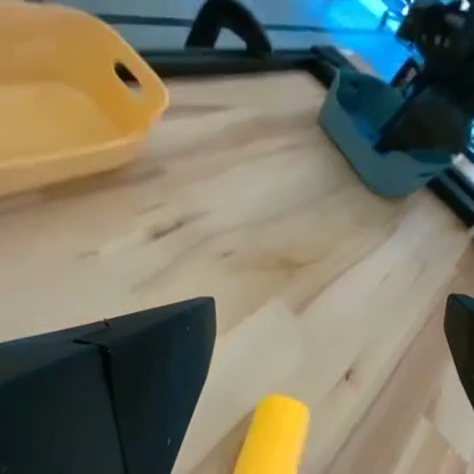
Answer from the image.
The sideways correction needed to align the end effector with the orange tray at (12, 111) is 194 millimetres to the left.
The sideways correction needed to align the end effector with the yellow block at (275, 435) is 18 millimetres to the left.
The gripper, to aim squarely at the orange tray at (12, 111), must move in the image up.
Looking down the gripper's axis, the fingertips are behind the orange tray at (12, 111) by 193 millimetres.
The up/down move of the end effector in its own frame that lines it up with the yellow block at (275, 435) is 106 millimetres down.
To be level with the yellow block at (275, 435), the gripper must still advance 68 millimetres.
